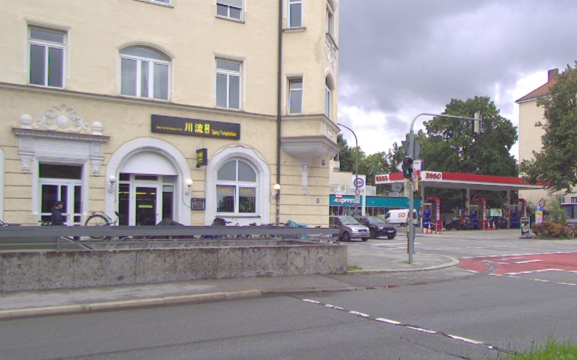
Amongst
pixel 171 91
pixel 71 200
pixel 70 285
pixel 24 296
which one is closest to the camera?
pixel 24 296

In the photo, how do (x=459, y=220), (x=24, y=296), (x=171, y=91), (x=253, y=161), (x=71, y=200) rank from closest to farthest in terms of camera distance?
(x=24, y=296)
(x=71, y=200)
(x=171, y=91)
(x=253, y=161)
(x=459, y=220)

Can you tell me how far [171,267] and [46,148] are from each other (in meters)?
9.11

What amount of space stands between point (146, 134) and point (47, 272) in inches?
388

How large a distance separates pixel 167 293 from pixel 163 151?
10967mm

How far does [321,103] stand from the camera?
2159 centimetres

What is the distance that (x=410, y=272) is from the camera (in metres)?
12.7

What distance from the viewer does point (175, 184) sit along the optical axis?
1965 cm

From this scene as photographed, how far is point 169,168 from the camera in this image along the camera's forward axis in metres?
19.6

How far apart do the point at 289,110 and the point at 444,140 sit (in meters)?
56.5

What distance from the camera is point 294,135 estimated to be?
21139mm

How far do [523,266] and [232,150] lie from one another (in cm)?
1151

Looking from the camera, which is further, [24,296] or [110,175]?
[110,175]

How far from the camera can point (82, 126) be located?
58.9ft

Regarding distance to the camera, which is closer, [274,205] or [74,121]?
[74,121]

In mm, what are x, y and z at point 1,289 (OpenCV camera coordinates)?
(-5167, 1899, 9285)

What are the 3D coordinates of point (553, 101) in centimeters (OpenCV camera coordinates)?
(2144, -613, 4069)

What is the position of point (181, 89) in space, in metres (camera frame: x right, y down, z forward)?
(-4.06, -3.30, 19.71)

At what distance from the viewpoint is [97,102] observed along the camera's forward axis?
18243 mm

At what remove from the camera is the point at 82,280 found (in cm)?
994

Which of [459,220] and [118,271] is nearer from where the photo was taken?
[118,271]

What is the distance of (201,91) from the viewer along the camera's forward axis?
20.1m

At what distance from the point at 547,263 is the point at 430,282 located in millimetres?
6111
